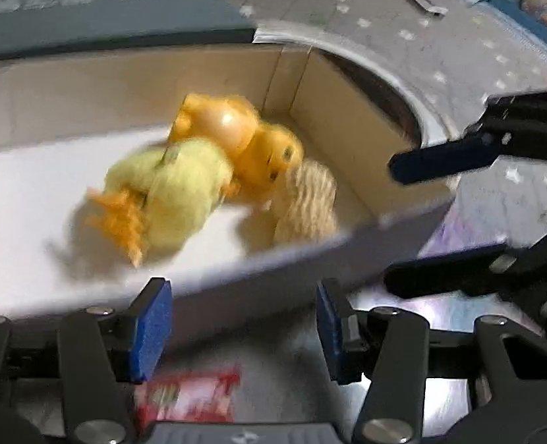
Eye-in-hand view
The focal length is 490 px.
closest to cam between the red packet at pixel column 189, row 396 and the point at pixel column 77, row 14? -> The red packet.
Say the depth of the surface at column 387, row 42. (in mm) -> 603 mm.
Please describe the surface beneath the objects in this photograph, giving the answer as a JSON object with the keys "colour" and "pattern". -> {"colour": "grey", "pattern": "scattered white shapes"}
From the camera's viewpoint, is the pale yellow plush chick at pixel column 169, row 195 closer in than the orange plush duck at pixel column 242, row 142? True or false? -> True.
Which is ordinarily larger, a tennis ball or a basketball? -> A basketball is ordinarily larger than a tennis ball.
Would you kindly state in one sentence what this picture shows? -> The picture shows an open box with a white interior holding several soft toys, with the black fingers of a gripper visible at the edges.
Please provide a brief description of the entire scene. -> An open box with pale inner walls and a dark exterior contains a pale yellow soft toy, an orange one and a tan one. A red item lies in front of the box, and black gripper parts extend into view from the right and the bottom. The surface beneath is grey with a white pattern.
